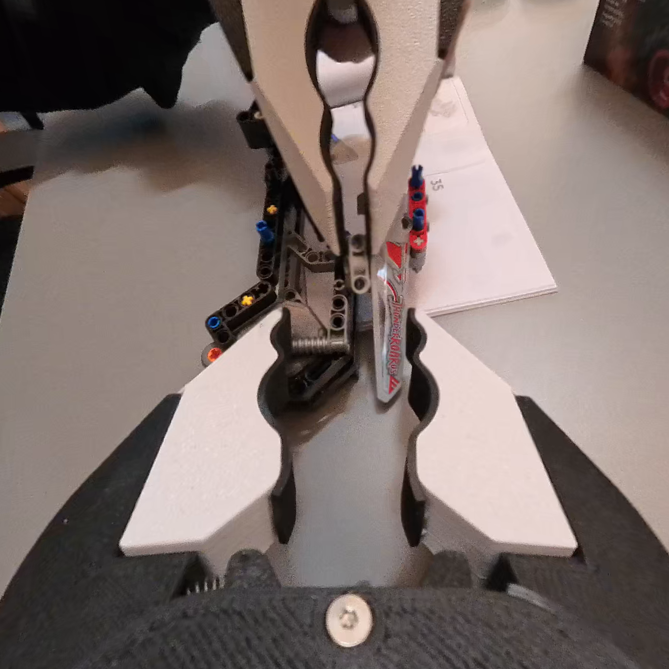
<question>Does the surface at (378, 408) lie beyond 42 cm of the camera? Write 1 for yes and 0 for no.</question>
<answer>0</answer>
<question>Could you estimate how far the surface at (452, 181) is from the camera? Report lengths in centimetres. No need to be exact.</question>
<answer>23 cm.</answer>
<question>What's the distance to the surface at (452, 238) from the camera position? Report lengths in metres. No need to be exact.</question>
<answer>0.21 m.</answer>
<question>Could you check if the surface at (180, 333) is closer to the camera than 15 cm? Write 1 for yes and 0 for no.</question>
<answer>0</answer>
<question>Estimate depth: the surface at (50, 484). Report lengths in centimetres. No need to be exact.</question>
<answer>19 cm.</answer>
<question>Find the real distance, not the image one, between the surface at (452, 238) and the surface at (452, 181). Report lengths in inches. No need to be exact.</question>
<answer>2 in.</answer>
